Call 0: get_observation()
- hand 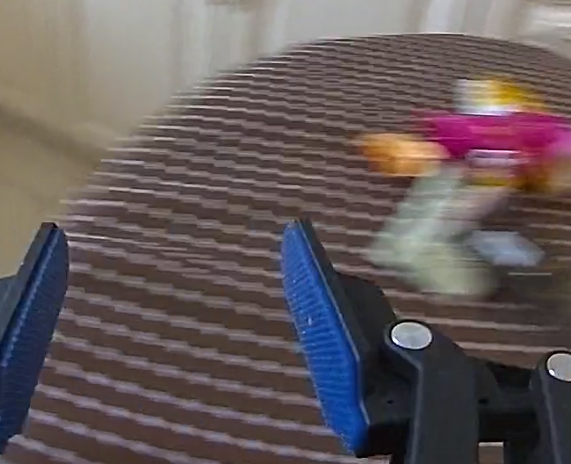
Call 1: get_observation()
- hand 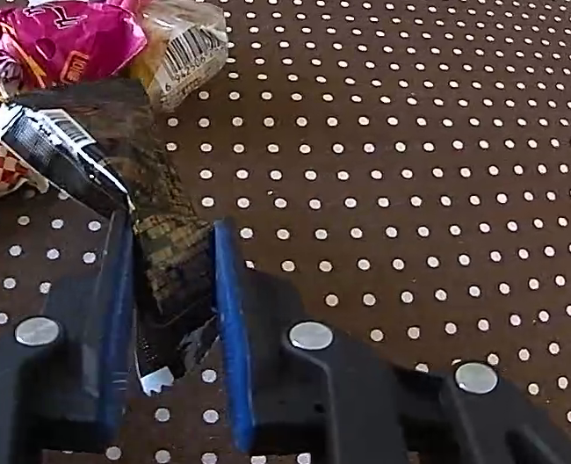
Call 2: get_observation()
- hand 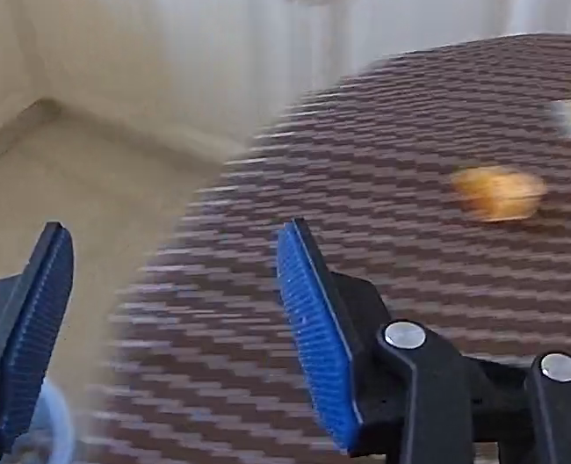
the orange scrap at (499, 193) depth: 26.1 centimeters
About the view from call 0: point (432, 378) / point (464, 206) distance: 19.8 centimeters
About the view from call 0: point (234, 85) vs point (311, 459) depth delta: 16.0 centimeters
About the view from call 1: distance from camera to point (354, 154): 19.0 centimeters
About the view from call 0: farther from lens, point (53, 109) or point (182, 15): point (53, 109)
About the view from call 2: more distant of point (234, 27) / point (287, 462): point (234, 27)
